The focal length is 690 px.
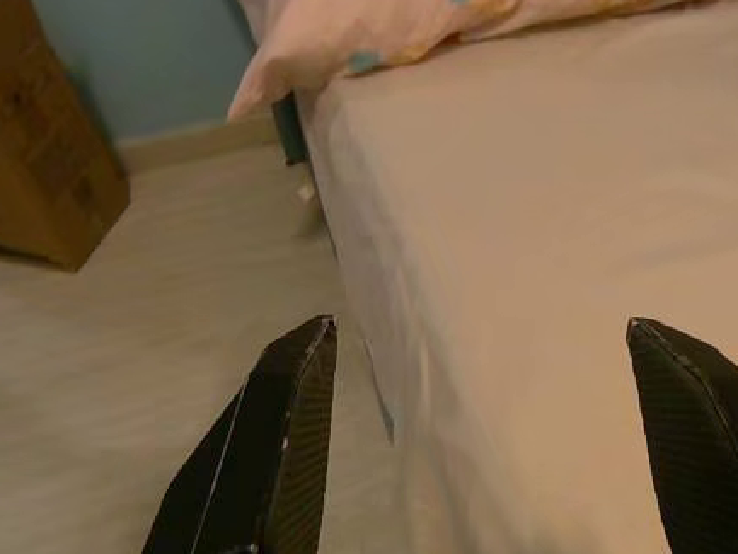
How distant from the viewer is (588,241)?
20.22 inches

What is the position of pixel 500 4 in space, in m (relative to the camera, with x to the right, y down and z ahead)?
(0.144, -0.298, 0.733)

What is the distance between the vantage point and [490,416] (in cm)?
42.6

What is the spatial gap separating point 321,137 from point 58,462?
554 millimetres

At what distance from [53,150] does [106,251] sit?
197 millimetres

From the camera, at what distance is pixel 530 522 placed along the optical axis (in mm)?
380

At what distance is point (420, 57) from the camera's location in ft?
2.478

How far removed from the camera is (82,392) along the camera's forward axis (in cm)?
100.0

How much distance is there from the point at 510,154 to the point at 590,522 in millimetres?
337

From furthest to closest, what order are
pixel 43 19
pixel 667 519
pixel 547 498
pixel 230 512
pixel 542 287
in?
pixel 43 19, pixel 542 287, pixel 547 498, pixel 667 519, pixel 230 512

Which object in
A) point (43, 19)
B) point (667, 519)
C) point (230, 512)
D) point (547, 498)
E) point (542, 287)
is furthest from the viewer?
point (43, 19)

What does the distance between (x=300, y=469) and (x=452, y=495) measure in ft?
1.235

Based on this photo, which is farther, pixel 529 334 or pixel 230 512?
pixel 529 334

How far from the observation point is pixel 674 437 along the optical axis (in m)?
0.092

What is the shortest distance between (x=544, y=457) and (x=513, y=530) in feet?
0.148

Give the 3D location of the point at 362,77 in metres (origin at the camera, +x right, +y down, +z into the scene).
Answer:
(-0.007, -0.217, 0.744)

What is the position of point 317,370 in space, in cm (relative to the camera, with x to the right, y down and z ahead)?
(-0.7, 1.3, 9.8)

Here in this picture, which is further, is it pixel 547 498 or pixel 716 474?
pixel 547 498

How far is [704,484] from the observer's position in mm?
82

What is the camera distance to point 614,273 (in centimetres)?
48.6

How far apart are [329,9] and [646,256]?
41.6cm

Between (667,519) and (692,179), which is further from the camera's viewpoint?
(692,179)

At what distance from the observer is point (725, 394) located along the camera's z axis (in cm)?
8.2
